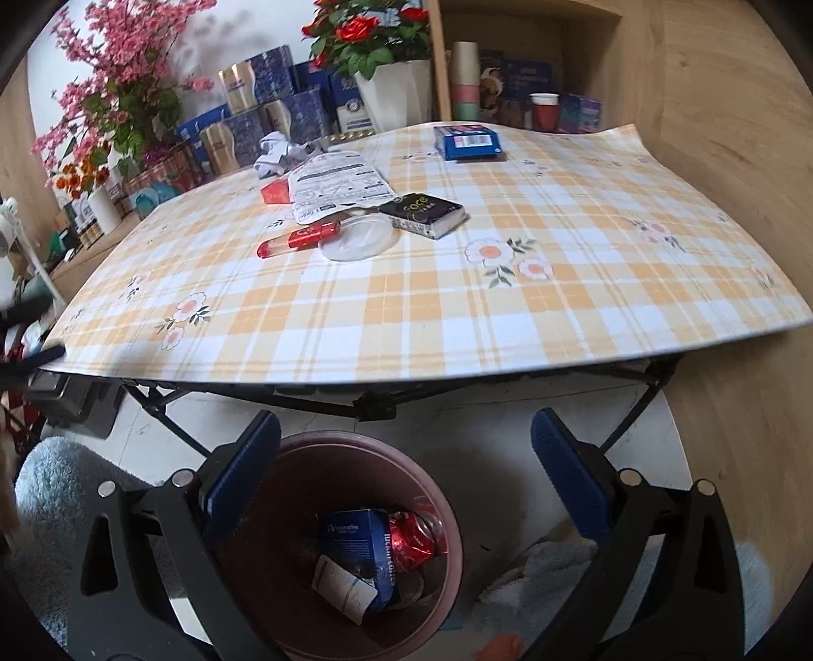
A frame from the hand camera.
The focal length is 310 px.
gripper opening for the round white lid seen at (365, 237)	0.066m.
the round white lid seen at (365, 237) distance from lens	0.257m.
